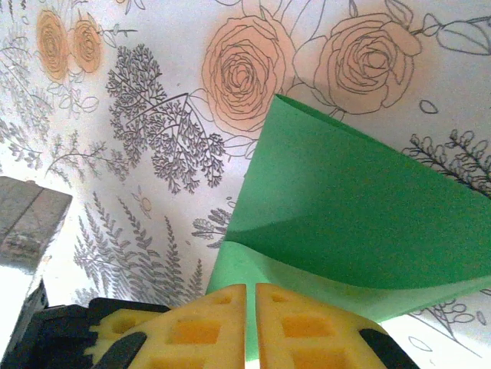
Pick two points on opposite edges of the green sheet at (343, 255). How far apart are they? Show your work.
Physical size ~ 7.2 cm
Opposite edges: (232, 215), (453, 295)
Apparent size = sqrt((453 - 232)**2 + (295 - 215)**2) = 235 px
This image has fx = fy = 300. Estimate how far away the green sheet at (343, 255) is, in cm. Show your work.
Distance from the camera = focal length * physical size / apparent size = 300 * 7.2 / 235 = 9.2 cm
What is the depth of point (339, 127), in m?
0.082
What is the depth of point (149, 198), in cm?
15.9
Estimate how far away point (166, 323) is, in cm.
6.7
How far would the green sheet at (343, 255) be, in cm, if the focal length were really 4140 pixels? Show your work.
Distance from the camera = focal length * physical size / apparent size = 4140 * 7.2 / 235 = 126.8 cm
